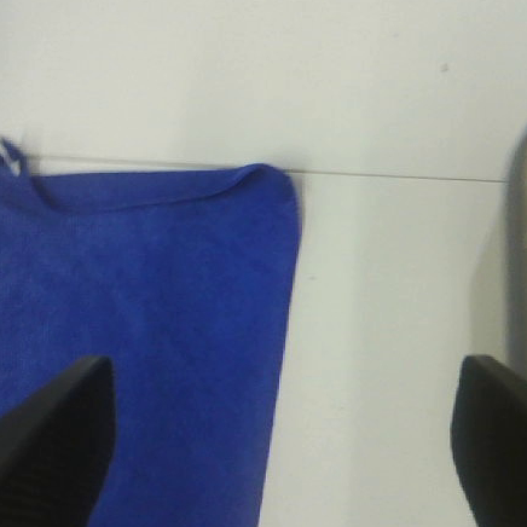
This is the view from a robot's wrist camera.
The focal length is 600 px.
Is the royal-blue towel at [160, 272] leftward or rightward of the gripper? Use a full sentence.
Relative to the end effector, the royal-blue towel at [160, 272] falls on the left.

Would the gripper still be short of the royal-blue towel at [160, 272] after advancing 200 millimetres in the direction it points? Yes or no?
yes

